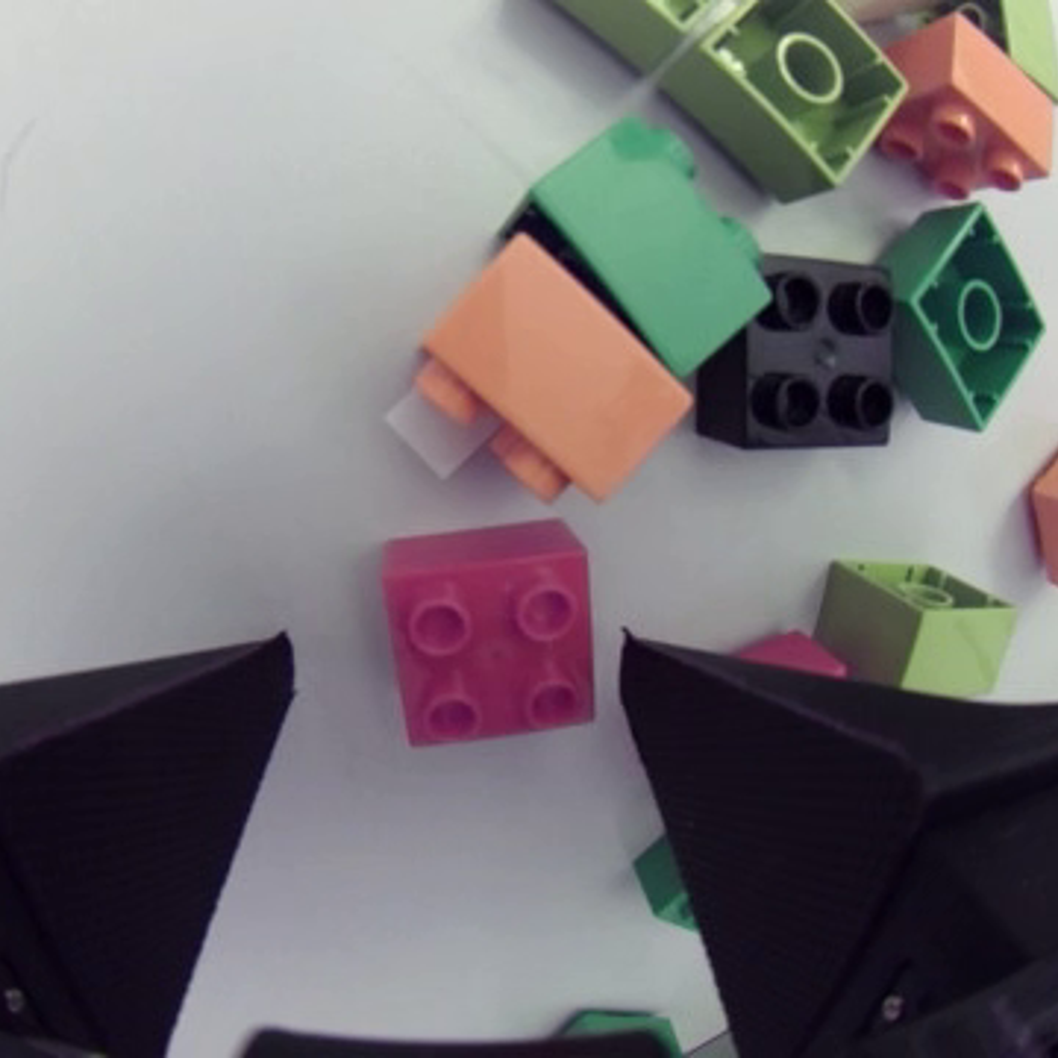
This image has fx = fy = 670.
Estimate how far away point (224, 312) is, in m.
0.11
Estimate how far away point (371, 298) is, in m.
0.11
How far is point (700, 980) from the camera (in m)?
0.15
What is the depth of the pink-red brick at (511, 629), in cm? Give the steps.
True span ≈ 3.1 cm
Endpoints: (391, 645), (589, 620)
Span in pixels = √((589 - 391)² + (645 - 620)²) = 200 px
Depth = focal length · true span / span in pixels = 670 · 3.1 / 200 = 10.4 cm
